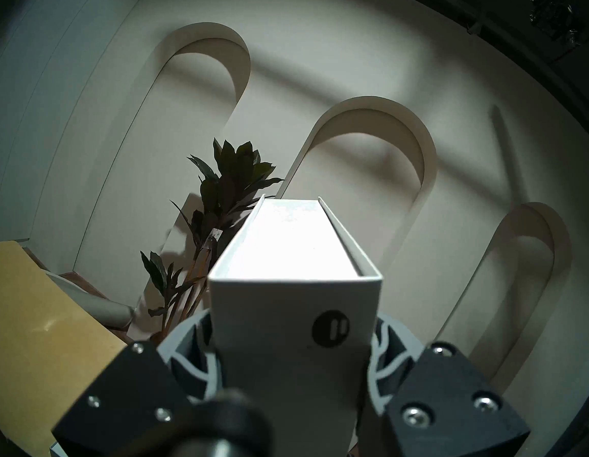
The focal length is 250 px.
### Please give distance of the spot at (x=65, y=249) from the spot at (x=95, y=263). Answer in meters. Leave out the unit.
0.26

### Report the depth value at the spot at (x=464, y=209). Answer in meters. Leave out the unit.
1.40

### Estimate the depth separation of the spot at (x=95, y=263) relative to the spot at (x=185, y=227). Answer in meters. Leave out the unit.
0.26

